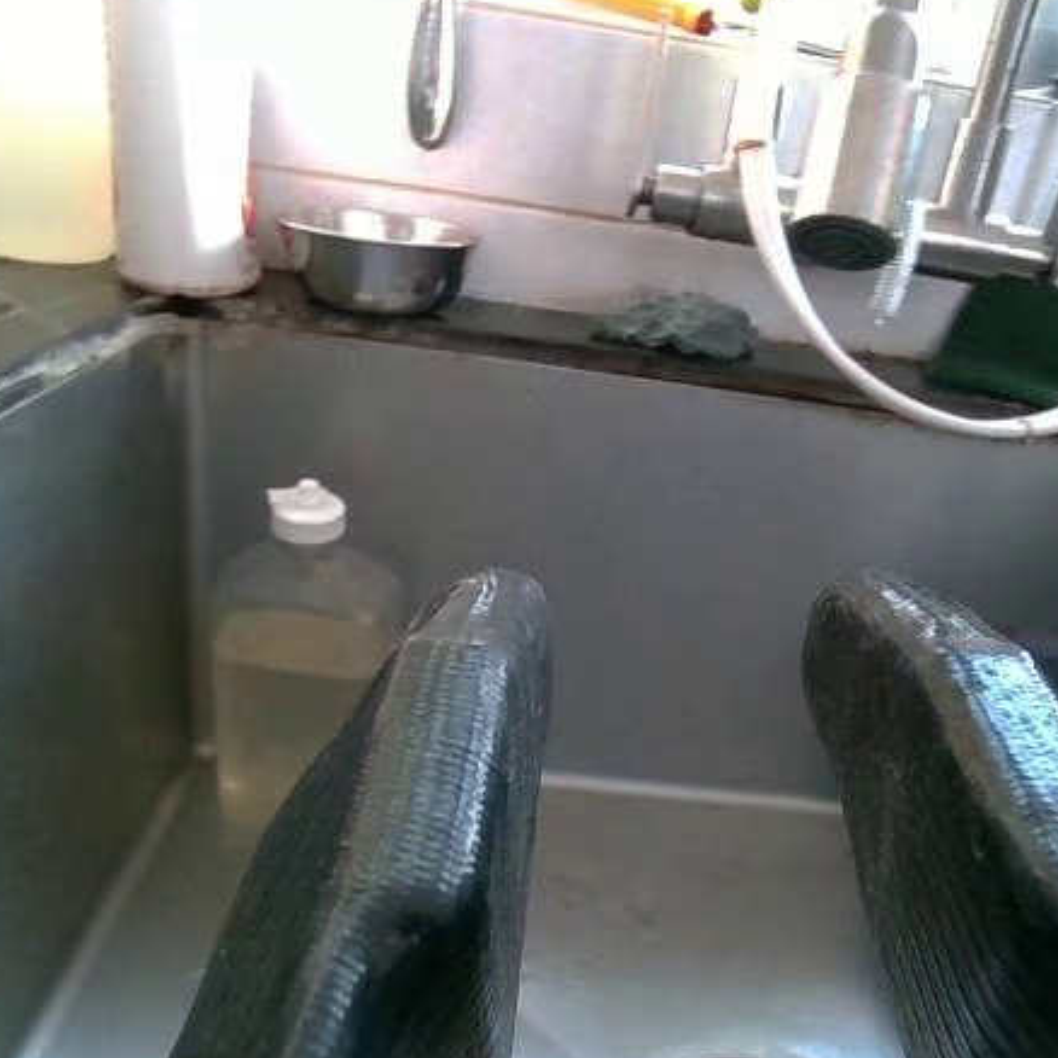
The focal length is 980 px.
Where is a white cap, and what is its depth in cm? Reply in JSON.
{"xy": [305, 513], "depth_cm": 38.0}
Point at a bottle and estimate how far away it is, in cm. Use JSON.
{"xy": [10, 30], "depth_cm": 36.3}
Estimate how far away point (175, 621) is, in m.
0.415
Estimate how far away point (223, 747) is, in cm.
41.9
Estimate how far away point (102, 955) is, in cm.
36.2
